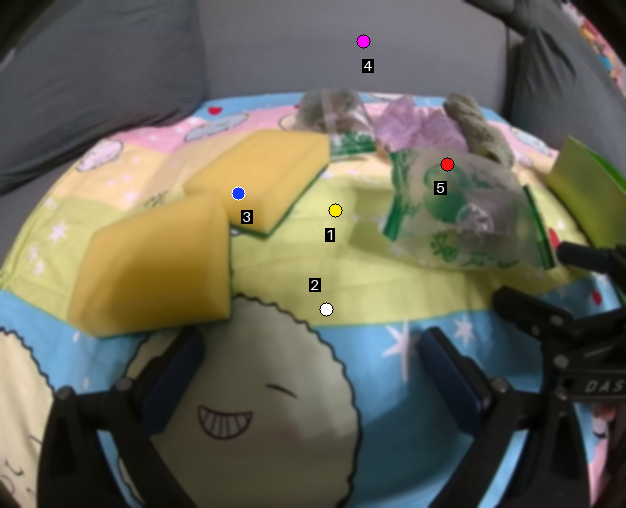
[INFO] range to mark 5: 0.109 metres
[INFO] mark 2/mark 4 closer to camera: Mark 2
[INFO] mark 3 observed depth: 0.127 metres
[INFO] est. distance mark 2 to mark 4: 0.515 metres
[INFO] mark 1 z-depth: 0.159 metres
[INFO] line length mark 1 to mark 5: 0.075 metres
